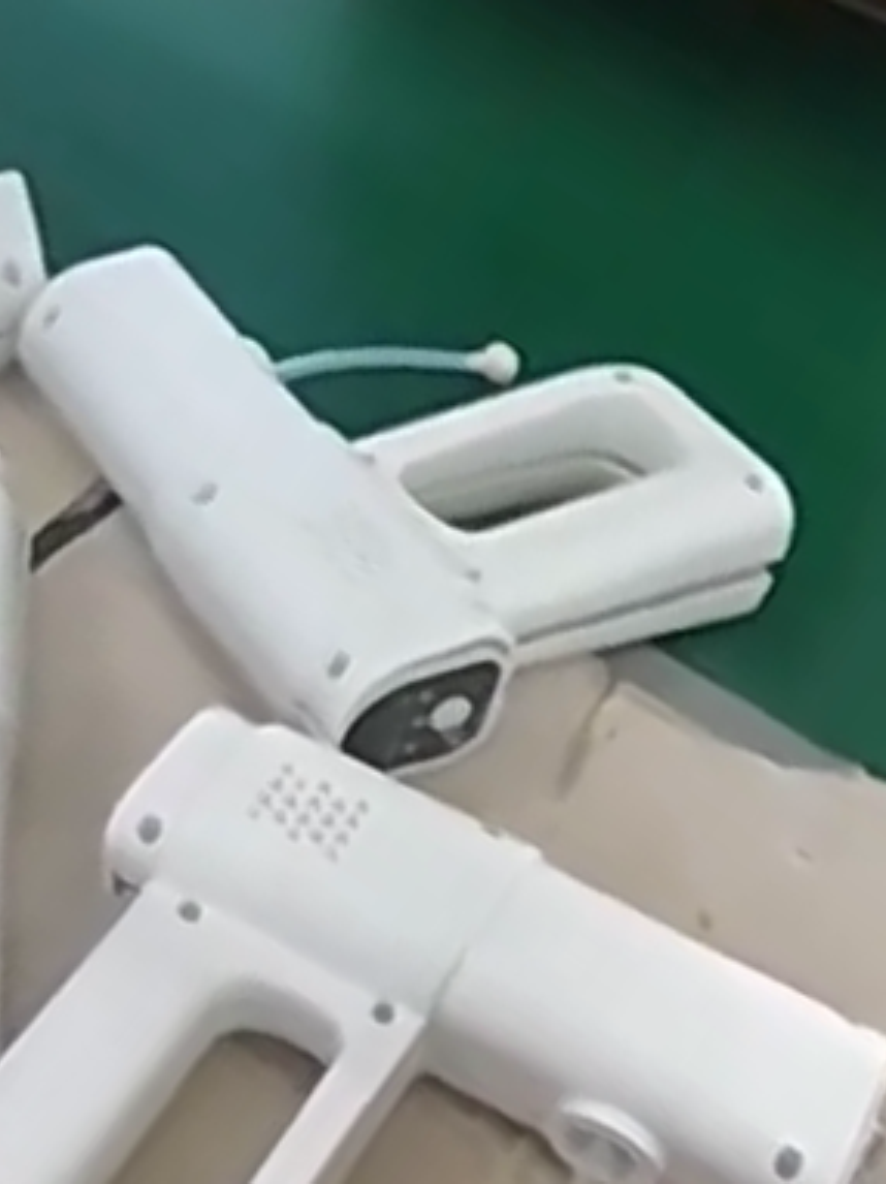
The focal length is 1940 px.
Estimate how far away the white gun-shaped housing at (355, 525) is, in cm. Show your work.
Endpoints: (16, 344), (792, 536)
Real size ≈ 27.1 cm
Size in pixels = √((792 - 16)² + (536 - 344)²) = 799 px
Depth = focal length × real size / size in pixels = 1940 × 27.1 / 799 = 65.8 cm
